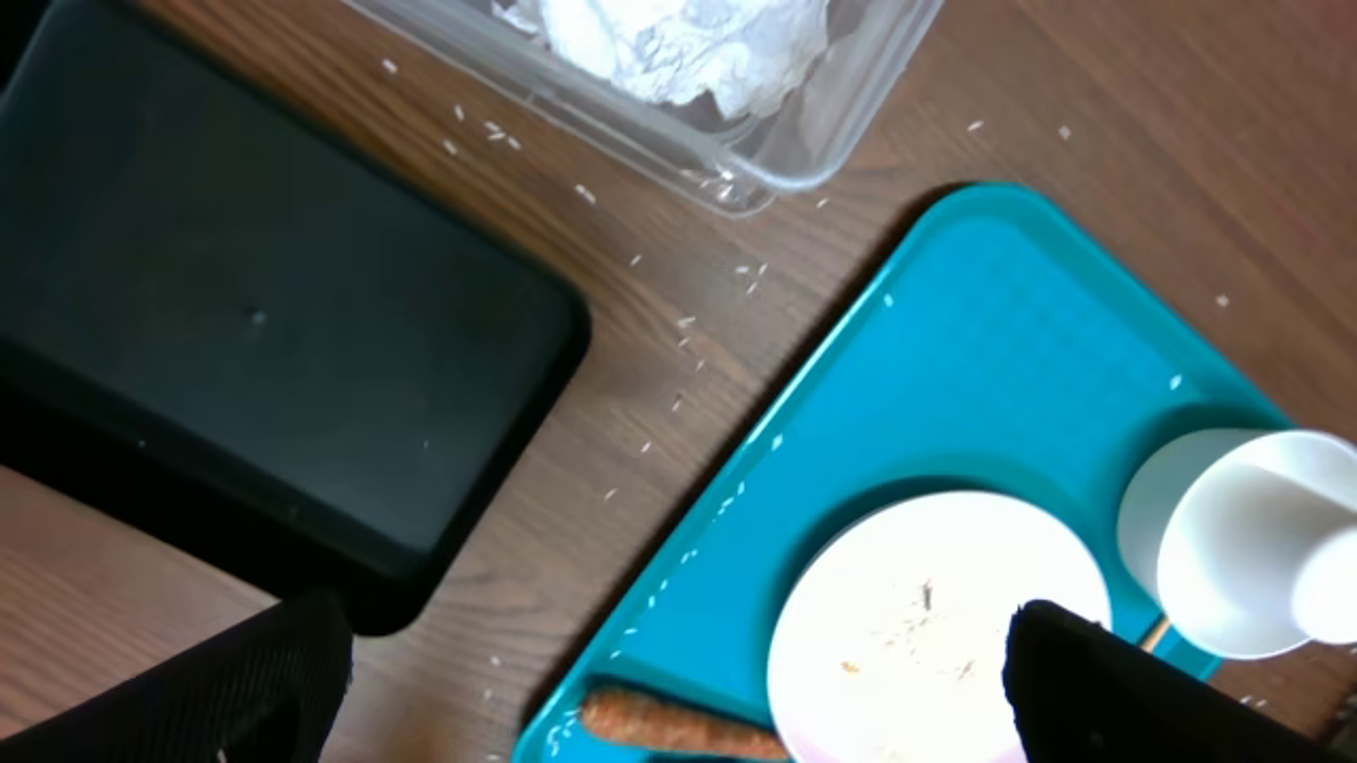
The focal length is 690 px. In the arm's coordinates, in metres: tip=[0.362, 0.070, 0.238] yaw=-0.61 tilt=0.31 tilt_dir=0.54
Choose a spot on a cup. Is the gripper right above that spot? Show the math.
Cup: at (1237, 522)
Where the gripper would land: (614, 365)
Offset right in the picture ≈ 0.286 m
Offset up in the picture ≈ -0.069 m
Picture right, in the arm's axes = (cos(yaw), sin(yaw)) = (cos(-0.61), sin(-0.61)) = (0.820, -0.573)
Picture up, in the arm's axes = (-sin(yaw), cos(yaw)) = (0.573, 0.820)
Move = offset right · picture right + offset up · picture up = 0.286 · (0.820, -0.573) + (-0.069) · (0.573, 0.820) = (0.195, -0.220) m
Target = tip + move = (0.362, 0.070) + (0.195, -0.220) = (0.557, -0.150) m
Length of the move = √(0.195² + (-0.220)²) = 0.294 m
Lined up (within 0.02 m)? 0.294 ≥ 0.02, so no
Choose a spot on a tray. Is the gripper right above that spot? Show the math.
Tray: at (1006, 374)
Where the gripper would land: (614, 365)
Offset right in the picture ≈ 0.200 m
Offset up in the picture ≈ -0.007 m
Picture right, in the arm's axes = (cos(yaw), sin(yaw)) = (cos(-0.61), sin(-0.61)) = (0.820, -0.573)
Picture up, in the arm's axes = (-sin(yaw), cos(yaw)) = (0.573, 0.820)
Move = offset right · picture right + offset up · picture up = 0.200 · (0.820, -0.573) + (-0.007) · (0.573, 0.820) = (0.160, -0.120) m
Target = tip + move = (0.362, 0.070) + (0.160, -0.120) = (0.522, -0.050) m
Length of the move = √(0.160² + (-0.120)²) = 0.200 m
Lined up (within 0.02 m)? 0.200 ≥ 0.02, so no
